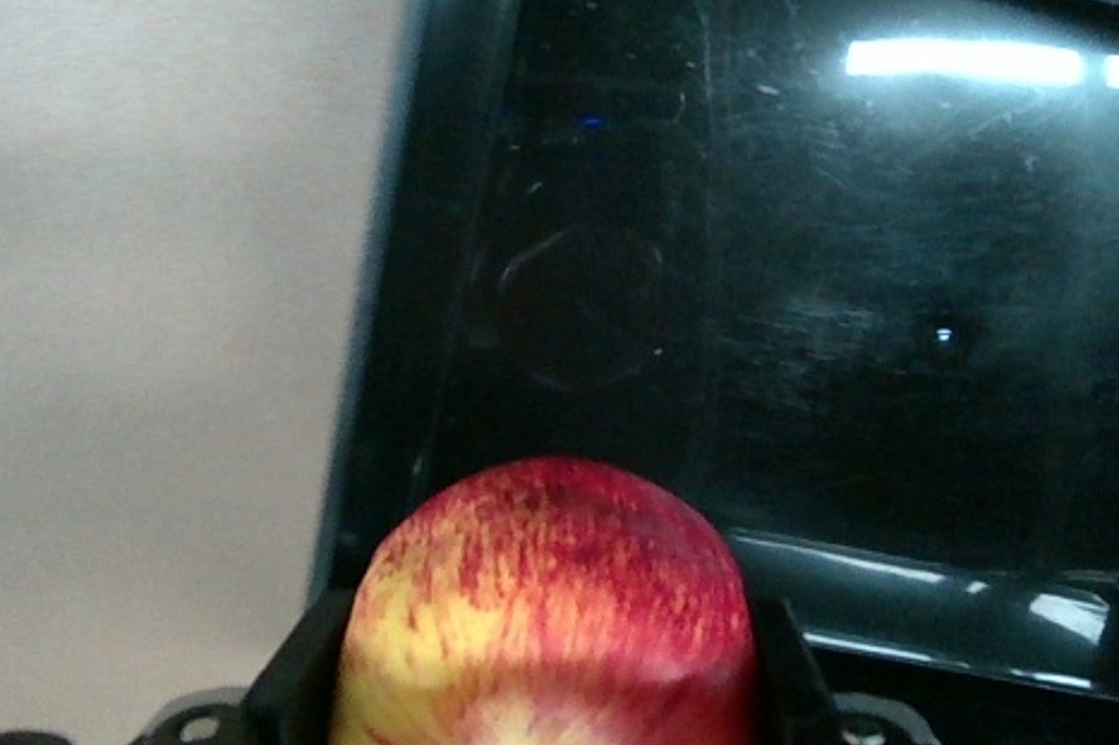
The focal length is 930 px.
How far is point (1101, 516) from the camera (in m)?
0.304
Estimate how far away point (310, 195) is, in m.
0.277
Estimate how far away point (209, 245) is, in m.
0.280
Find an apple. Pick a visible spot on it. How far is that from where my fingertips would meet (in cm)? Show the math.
Where the fingertips would meet: pixel (553, 667), depth ≈ 16.4 cm
Apple: pixel (545, 679), depth ≈ 12.0 cm
Ahead = object depth - fingertip depth = 12.0 - 16.4 = -4.4 cm
Right of the fingertips ≈ 0.2 cm
Down from the fingertips ≈ -1.5 cm
Distance = √(ahead² + right² + down²) = √((-4.4)² + 0.2² + (-1.5)²) = 4.7 cm
